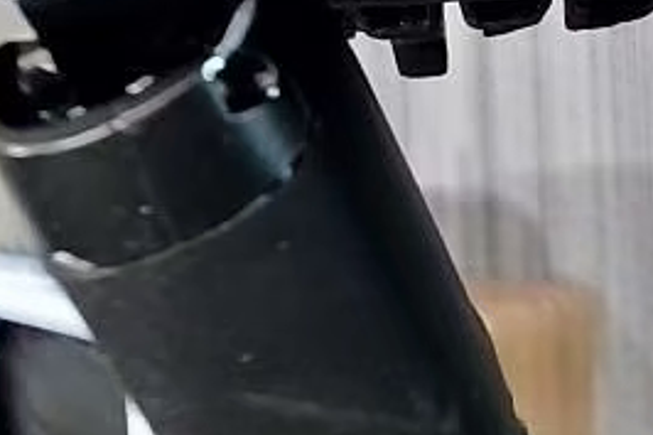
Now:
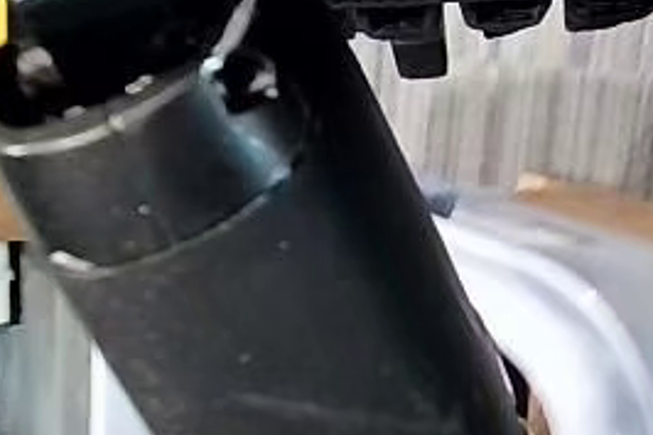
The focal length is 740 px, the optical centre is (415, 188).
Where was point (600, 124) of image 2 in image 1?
hidden
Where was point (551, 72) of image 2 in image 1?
hidden
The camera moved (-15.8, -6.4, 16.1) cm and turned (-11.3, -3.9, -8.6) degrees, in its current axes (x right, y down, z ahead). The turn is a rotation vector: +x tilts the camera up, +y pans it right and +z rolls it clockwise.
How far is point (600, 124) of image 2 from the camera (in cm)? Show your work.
Same point in image 1: hidden, so can't triangulate
Depth by eye ≈ 78.0 cm
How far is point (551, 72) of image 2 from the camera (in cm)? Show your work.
Same point in image 1: hidden, so can't triangulate
Depth by eye ≈ 82.0 cm
